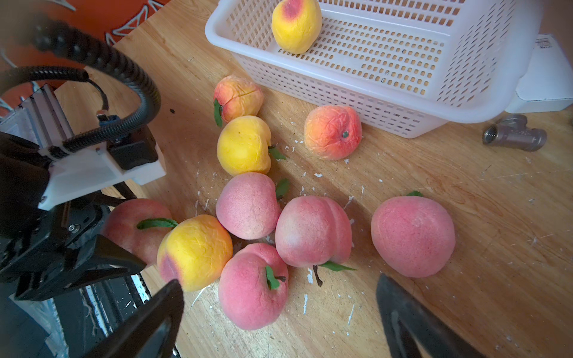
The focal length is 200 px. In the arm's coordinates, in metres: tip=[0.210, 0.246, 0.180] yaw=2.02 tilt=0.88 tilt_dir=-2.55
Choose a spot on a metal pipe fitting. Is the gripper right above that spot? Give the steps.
Metal pipe fitting: at (515, 136)
Going straight down, the gripper lands at: (304, 276)
Error right in the image ≈ 0.257 m
Error up in the image ≈ 0.145 m
Image right, in the arm's axes = (cos(yaw), sin(yaw)) = (cos(2.02), sin(2.02)) = (-0.434, 0.901)
Image up, in the arm's axes = (-sin(yaw), cos(yaw)) = (-0.901, -0.434)
Move = error right × image right + error up × image up = 0.257 × (-0.434, 0.901) + 0.145 × (-0.901, -0.434) = (-0.242, 0.169) m
New position = tip + move = (0.210, 0.246) + (-0.242, 0.169) = (-0.032, 0.415) m
Length of the move = √((-0.242)² + 0.169²) = 0.295 m
Lined up (within 0.02 m)? 0.295 ≥ 0.02, so no
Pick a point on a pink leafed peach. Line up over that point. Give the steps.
Pink leafed peach: at (252, 285)
Going straight down, the gripper lands at: (304, 276)
Error right in the image ≈ -0.042 m
Error up in the image ≈ -0.005 m
Image right, in the arm's axes = (cos(yaw), sin(yaw)) = (cos(2.02), sin(2.02)) = (-0.434, 0.901)
Image up, in the arm's axes = (-sin(yaw), cos(yaw)) = (-0.901, -0.434)
Move = error right × image right + error up × image up = -0.042 × (-0.434, 0.901) + (-0.005) × (-0.901, -0.434) = (0.023, -0.036) m
New position = tip + move = (0.210, 0.246) + (0.023, -0.036) = (0.233, 0.210) m
Length of the move = √(0.023² + (-0.036)²) = 0.043 m
Lined up before the move (within 0.02 m)? 0.043 ≥ 0.02, so no
